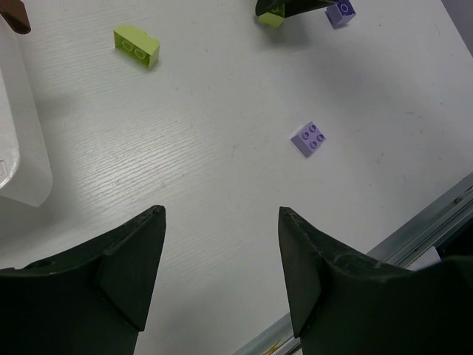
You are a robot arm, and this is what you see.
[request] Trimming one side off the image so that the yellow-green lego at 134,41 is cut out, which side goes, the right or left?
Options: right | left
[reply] left
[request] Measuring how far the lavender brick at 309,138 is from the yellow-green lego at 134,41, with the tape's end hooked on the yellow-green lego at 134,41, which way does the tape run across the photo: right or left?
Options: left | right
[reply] right
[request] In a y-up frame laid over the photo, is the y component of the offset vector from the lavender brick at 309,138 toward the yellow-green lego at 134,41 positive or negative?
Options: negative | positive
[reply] positive
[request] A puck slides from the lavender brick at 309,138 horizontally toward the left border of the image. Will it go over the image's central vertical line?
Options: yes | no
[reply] yes
